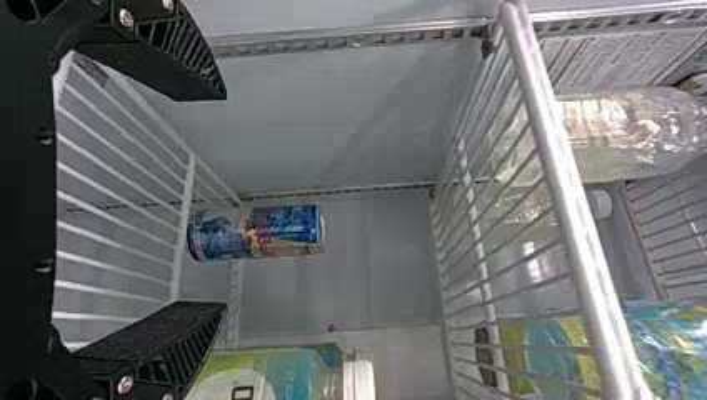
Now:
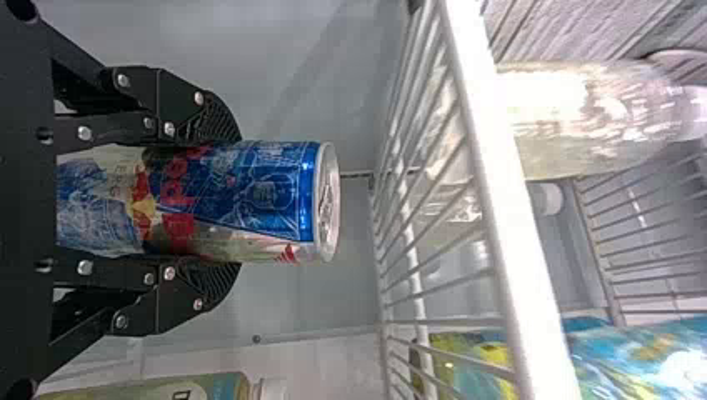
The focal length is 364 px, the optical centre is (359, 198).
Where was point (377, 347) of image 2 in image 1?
[440, 337]
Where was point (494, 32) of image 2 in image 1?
[550, 64]
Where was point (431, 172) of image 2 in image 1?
[501, 178]
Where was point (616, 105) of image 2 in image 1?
[653, 124]
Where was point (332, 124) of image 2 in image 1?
[405, 141]
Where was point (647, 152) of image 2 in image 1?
[683, 160]
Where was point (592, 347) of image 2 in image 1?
[639, 310]
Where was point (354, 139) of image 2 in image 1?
[421, 153]
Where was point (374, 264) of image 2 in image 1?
[435, 264]
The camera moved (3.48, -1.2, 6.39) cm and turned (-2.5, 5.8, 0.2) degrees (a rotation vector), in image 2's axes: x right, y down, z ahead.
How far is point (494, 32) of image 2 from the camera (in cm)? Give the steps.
Match in image 1: (550, 64)
Lens distortion: small
With the camera's turn undone = (550, 64) rotated by (2.5, -5.8, -0.2) degrees = (507, 52)
Shift in y = 52 - 32 = 20 px
Pixels from centre = 52 - 198 = -146 px
Depth = (focal length · move down - pixels from centre · move ahead) / shift = (364 · (-1.2) - (-146) · 6.39) / 20 = (-436.8 - (-932.94)) / 20 = 496.14 / 20 = 24.8 cm
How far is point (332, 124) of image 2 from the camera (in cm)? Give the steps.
Match in image 1: (405, 141)
Lens distortion: small
With the camera's turn undone = (405, 141) rotated by (2.5, -5.8, -0.2) degrees = (368, 125)
Shift in x = 368 - 332 = 36 px
Pixels from centre = 368 - 359 = 9 px
Depth = (focal length · move right - pixels from centre · move ahead) / shift = (364 · 3.48 - 9 · 6.39) / 36 = (1266.72 - 57.51) / 36 = 1209.21 / 36 = 33.6 cm
